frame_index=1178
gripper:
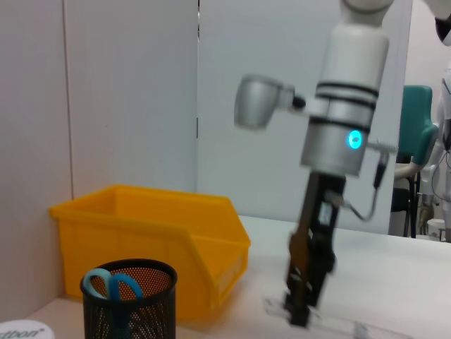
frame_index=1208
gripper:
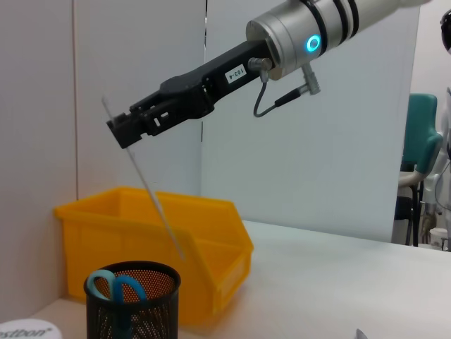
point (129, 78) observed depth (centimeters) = 64.7
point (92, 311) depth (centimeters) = 35.3
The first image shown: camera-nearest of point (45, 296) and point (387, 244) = point (45, 296)
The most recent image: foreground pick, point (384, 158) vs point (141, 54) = point (141, 54)
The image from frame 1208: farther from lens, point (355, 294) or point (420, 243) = point (420, 243)
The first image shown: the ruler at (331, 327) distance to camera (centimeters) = 50.0
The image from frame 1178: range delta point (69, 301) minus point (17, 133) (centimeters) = 7.7
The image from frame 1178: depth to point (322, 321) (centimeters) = 51.2
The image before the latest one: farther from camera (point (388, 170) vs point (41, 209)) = point (388, 170)
